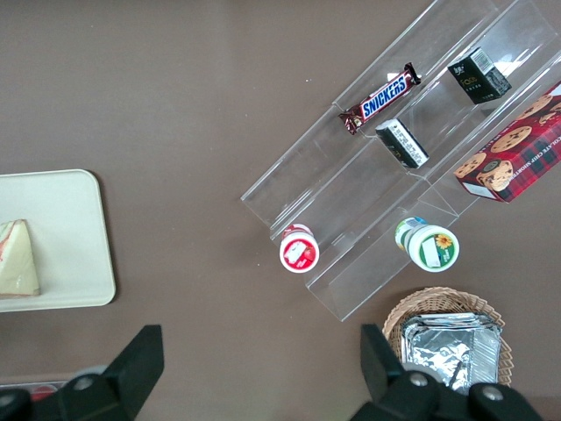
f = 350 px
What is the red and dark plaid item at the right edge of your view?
It is a box with pictures of cookies on it, seemingly a cookie box.
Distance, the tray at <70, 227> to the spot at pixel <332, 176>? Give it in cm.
47.6cm
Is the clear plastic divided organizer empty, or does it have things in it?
It has things in it
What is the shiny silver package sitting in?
A round wicker basket
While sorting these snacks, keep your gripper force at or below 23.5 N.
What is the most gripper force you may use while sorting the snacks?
23.5 N
